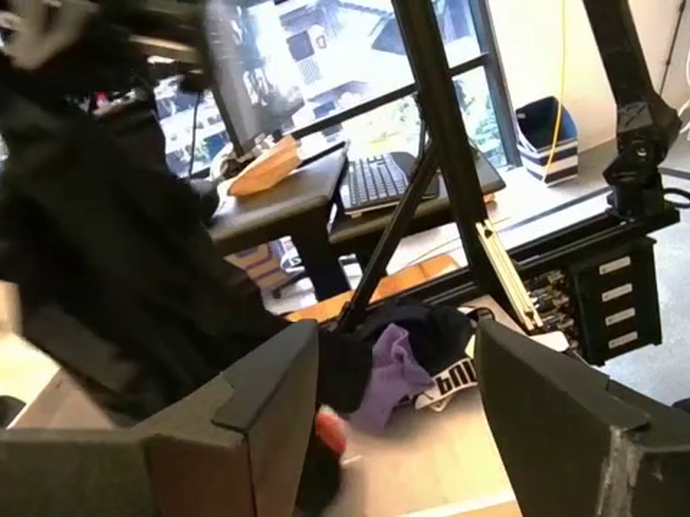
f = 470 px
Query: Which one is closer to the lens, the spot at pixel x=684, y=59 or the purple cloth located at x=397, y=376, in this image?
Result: purple cloth located at x=397, y=376
